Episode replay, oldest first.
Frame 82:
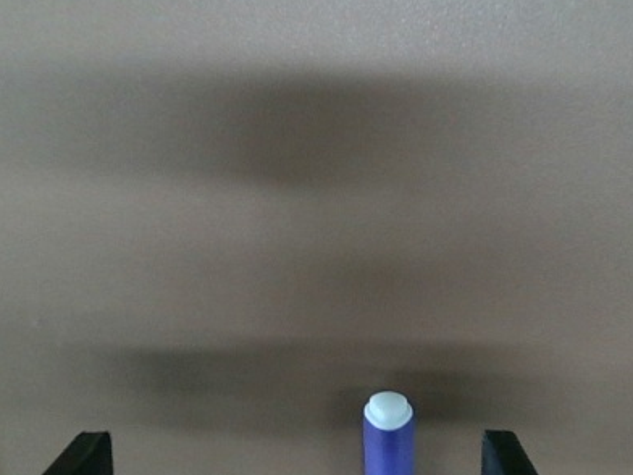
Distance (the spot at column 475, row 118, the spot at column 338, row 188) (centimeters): 4.3
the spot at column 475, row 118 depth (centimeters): 17.1
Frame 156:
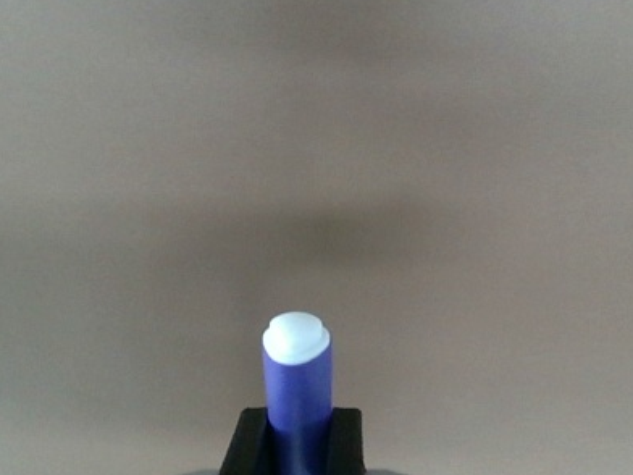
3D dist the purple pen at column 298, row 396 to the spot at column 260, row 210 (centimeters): 15.2
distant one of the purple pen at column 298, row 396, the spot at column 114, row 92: spot at column 114, row 92
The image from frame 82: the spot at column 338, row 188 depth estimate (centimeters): 18.0
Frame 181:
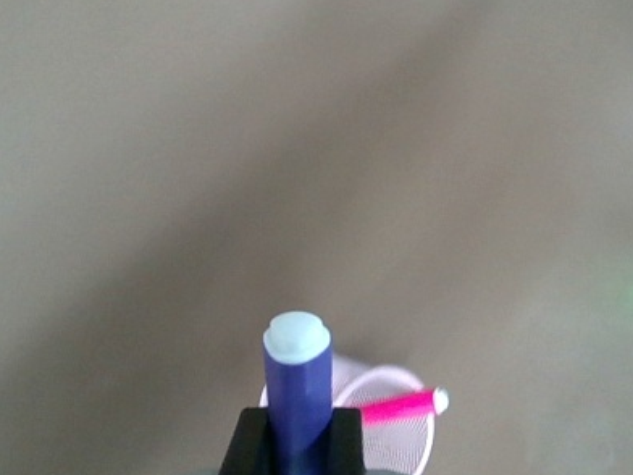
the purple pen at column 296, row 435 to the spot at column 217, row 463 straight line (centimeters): 33.3
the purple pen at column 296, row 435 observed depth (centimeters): 15.2
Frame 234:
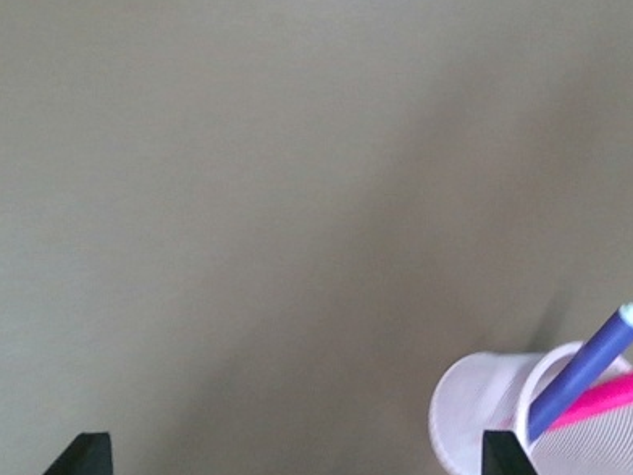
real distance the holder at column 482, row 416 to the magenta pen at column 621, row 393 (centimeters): 7.9
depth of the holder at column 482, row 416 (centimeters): 37.2
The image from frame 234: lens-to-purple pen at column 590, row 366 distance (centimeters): 32.1
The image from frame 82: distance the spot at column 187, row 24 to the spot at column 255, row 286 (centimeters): 7.8
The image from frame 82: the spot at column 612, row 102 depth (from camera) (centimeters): 16.7
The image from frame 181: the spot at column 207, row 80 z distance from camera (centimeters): 44.7
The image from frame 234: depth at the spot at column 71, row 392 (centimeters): 33.7
